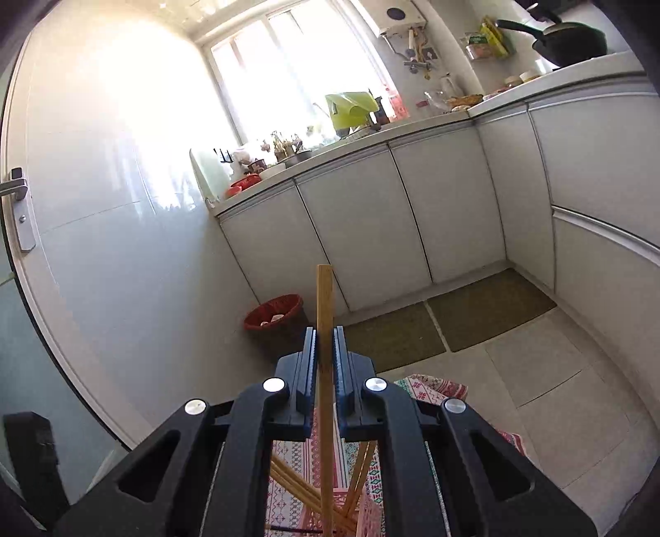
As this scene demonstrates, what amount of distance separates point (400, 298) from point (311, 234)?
1.631ft

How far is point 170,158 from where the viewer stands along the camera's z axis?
32.57 inches

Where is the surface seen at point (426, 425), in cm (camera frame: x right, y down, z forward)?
(3.1, 4.7, 6.4)

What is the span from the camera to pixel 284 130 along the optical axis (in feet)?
4.822

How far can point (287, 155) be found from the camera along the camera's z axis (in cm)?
147.4

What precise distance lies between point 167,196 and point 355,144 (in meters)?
0.741

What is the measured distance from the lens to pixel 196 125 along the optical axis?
1064 mm

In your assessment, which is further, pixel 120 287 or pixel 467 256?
pixel 467 256

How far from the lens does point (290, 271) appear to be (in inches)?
44.49

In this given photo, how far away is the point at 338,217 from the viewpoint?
1015 millimetres

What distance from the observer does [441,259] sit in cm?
103.7

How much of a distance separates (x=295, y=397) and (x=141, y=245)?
0.778 meters

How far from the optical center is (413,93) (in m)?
1.203

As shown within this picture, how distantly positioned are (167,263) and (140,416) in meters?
0.502

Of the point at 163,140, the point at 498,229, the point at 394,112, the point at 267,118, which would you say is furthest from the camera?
the point at 267,118

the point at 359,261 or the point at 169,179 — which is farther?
the point at 359,261

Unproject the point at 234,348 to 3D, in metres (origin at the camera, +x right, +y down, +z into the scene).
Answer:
(-0.352, 0.288, 0.910)

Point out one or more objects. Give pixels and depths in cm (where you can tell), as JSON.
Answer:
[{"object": "holder", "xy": [363, 512]}, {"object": "single bamboo chopstick", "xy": [325, 306], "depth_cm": 12.3}]
